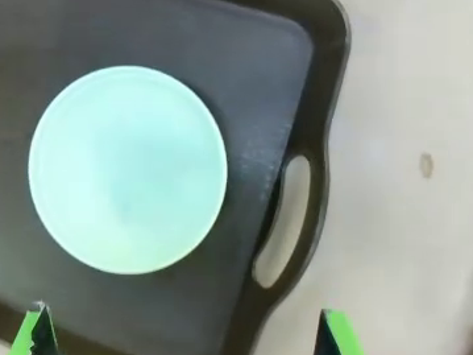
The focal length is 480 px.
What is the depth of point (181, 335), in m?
0.323
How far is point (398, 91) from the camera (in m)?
0.286
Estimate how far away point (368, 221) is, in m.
0.298
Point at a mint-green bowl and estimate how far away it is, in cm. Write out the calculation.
Position in the image: (128, 155)
Opposite edges: (55, 98), (199, 242)
Size in the image = sqrt((199 - 55)^2 + (242 - 98)^2) = 204 px
Physical size ≈ 11.5 cm
Distance from the camera = focal length * physical size / size in the image = 480 * 11.5 / 204 = 27.1 cm
